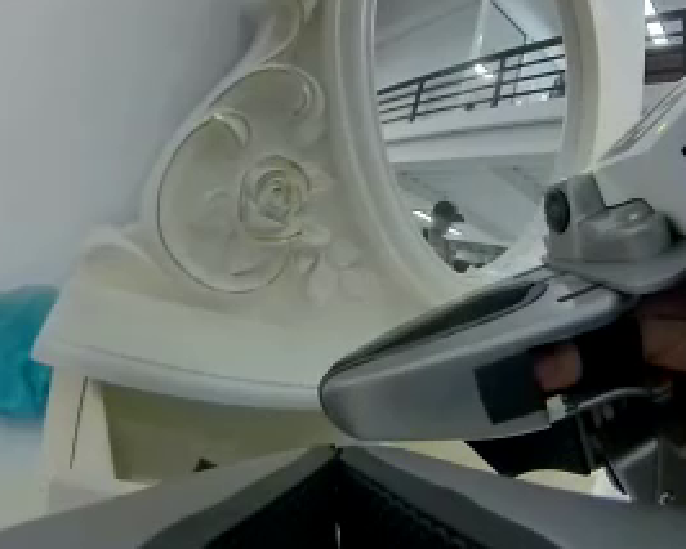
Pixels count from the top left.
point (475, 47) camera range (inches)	18.6
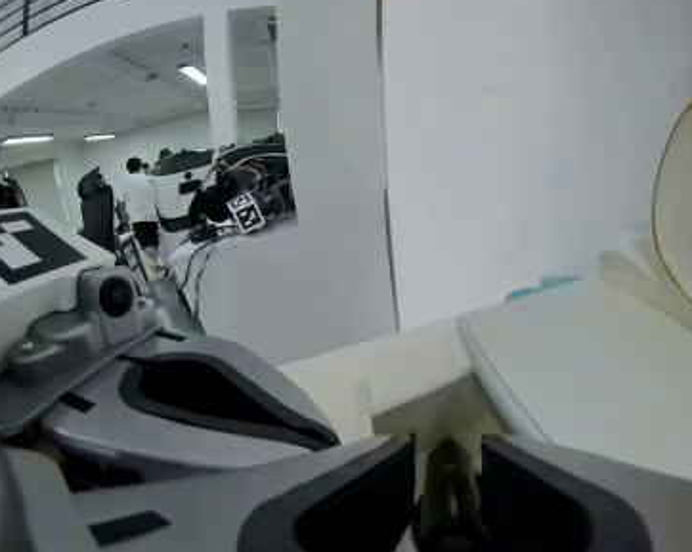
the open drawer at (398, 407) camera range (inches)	5.4
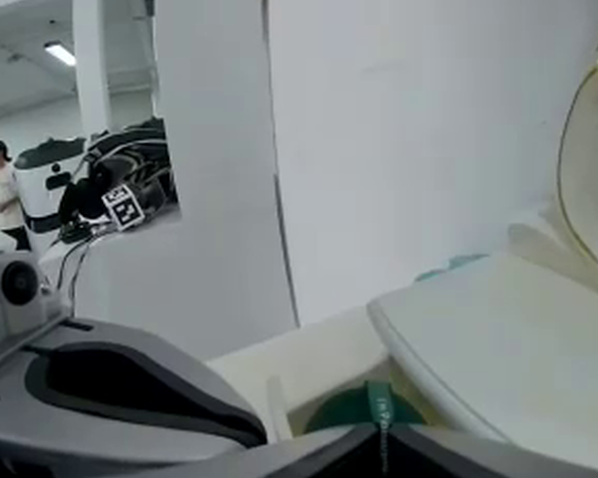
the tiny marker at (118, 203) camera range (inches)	28.7
